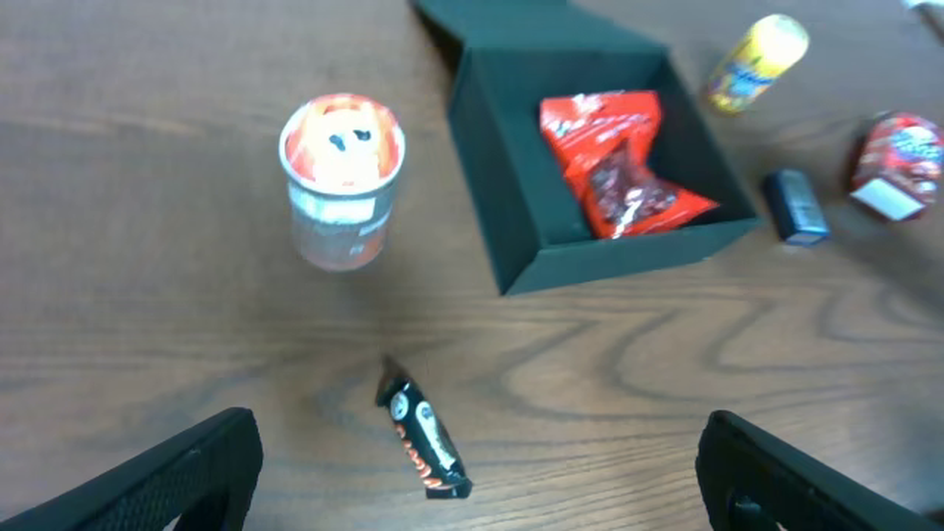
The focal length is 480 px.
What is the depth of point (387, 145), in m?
0.286
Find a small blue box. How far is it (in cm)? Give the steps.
Position in the image: (788, 191)
Edges: (780, 171), (809, 245)
Size in the image = √((809 − 780)² + (245 − 171)²) = 79 px
True size ≈ 8.1 cm
Distance from the camera = focal length × true size ÷ size in the image = 480 × 8.1 ÷ 79 = 49.2 cm
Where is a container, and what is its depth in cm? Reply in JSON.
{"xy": [342, 142], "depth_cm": 27.8}
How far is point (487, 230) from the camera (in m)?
0.384
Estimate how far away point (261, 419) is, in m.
0.291
